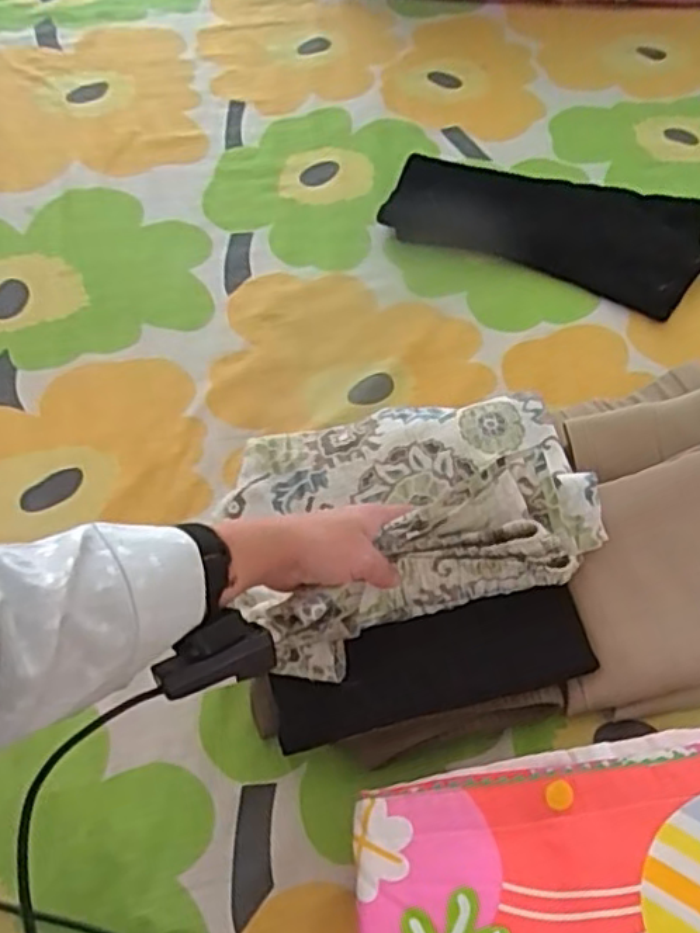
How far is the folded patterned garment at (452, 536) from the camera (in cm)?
63.5
